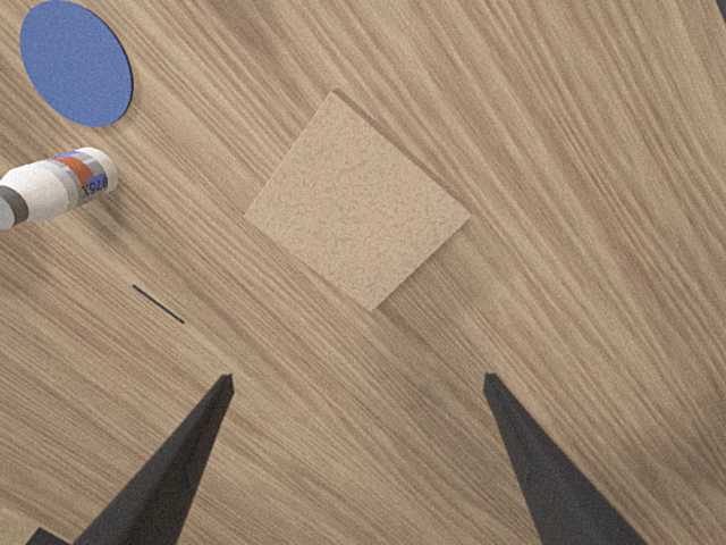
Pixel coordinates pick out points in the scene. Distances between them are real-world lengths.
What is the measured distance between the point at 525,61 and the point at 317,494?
1.959 feet

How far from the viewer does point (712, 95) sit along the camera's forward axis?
0.30 metres

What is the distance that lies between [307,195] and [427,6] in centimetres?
16.4

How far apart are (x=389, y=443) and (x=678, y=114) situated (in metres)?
0.45

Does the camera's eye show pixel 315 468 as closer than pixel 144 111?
No

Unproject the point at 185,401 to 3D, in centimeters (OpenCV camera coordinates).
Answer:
(-23.2, 16.9, 52.7)

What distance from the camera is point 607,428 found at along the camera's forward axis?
467 millimetres

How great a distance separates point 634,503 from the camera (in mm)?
524

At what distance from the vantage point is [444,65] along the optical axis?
1.006 feet

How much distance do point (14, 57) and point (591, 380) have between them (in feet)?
2.06

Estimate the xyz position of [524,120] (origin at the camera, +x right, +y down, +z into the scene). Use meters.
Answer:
(0.128, -0.120, 0.319)

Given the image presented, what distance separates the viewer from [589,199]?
34.3 centimetres

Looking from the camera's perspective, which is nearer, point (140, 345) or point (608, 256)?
point (608, 256)

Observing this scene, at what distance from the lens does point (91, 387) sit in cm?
53.5

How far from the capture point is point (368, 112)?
0.33 m

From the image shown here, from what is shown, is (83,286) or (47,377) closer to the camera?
(83,286)

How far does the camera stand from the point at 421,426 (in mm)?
499
